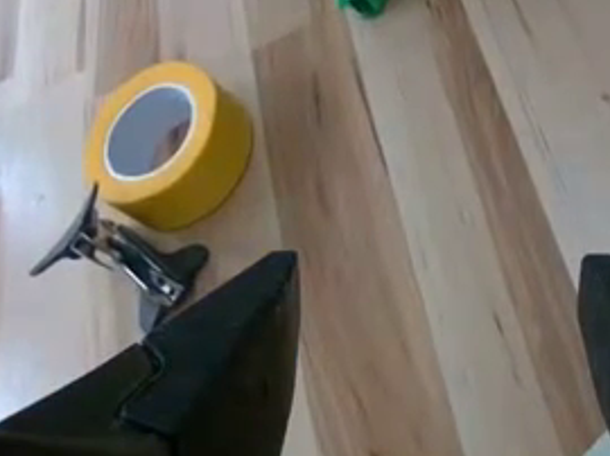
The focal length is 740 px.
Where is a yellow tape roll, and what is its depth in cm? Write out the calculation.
Pixel: (168, 147)
Endpoints: (125, 211), (211, 81)
Size in the image = √((211 − 125)² + (211 − 81)²) = 156 px
Physical size ≈ 5.7 cm
Distance from the camera = focal length × physical size / size in the image = 740 × 5.7 / 156 = 27.0 cm
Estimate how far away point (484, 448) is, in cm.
20.0
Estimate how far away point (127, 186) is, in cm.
26.7
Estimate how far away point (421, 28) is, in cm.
27.5
